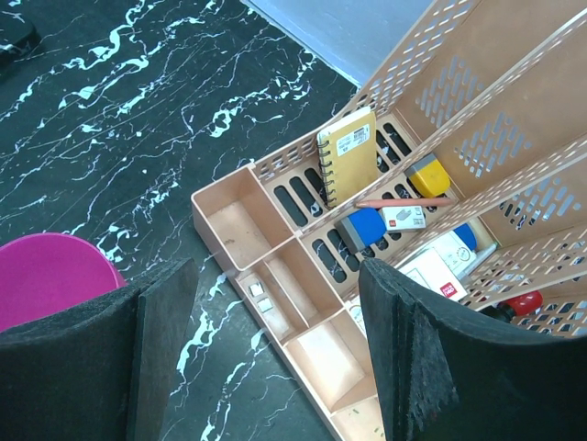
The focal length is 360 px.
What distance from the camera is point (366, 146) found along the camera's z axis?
1.384 feet

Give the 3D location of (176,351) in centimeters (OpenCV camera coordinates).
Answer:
(-4.2, 4.6, 12.9)

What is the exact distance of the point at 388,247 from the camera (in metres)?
0.449

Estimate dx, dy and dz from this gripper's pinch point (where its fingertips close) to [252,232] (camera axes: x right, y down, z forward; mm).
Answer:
(-40, -6, 266)

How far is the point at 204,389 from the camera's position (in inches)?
14.22

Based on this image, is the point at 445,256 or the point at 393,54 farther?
the point at 445,256

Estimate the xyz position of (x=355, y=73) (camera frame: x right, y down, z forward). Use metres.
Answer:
(0.089, -0.219, 0.522)

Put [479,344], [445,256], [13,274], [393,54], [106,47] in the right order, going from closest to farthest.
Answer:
[479,344], [13,274], [393,54], [445,256], [106,47]

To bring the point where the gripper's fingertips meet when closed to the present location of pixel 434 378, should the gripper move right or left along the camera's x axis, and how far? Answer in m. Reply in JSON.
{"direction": "right", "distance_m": 0.039}

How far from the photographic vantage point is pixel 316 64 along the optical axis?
515 millimetres

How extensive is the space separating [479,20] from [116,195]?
0.415 m

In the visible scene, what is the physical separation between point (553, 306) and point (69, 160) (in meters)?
0.586

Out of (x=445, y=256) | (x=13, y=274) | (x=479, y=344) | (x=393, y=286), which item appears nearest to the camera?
(x=479, y=344)

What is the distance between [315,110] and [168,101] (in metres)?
0.191

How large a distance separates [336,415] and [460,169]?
332 mm

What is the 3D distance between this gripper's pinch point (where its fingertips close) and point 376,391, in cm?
23.8

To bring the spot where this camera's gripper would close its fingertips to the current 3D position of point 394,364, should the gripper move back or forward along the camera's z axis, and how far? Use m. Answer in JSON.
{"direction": "back", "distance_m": 0.045}

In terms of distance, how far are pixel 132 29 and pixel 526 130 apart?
484mm

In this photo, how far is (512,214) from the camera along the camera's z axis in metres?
0.436

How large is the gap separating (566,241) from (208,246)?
1.208 feet

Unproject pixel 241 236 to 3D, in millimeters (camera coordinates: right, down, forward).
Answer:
(-60, 14, 412)

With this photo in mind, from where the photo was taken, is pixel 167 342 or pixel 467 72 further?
pixel 467 72

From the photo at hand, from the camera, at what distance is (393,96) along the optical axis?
1.452ft

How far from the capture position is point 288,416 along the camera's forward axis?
37.1 centimetres

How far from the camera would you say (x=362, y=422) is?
1.257ft

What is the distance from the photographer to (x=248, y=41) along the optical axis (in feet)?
1.638

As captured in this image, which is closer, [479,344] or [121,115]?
[479,344]
